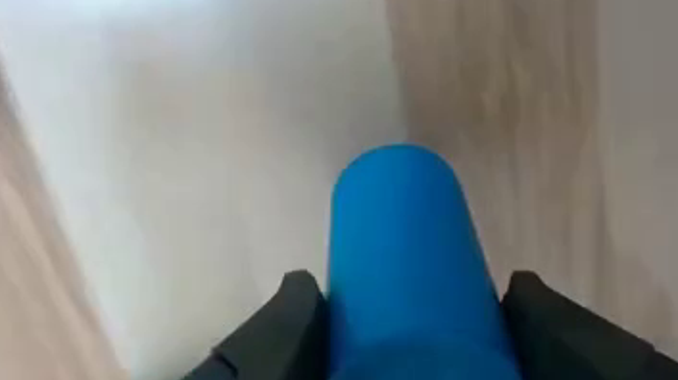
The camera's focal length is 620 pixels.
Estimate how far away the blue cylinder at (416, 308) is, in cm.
8.9
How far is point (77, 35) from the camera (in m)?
0.132
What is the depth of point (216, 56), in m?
0.136
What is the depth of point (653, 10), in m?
0.136
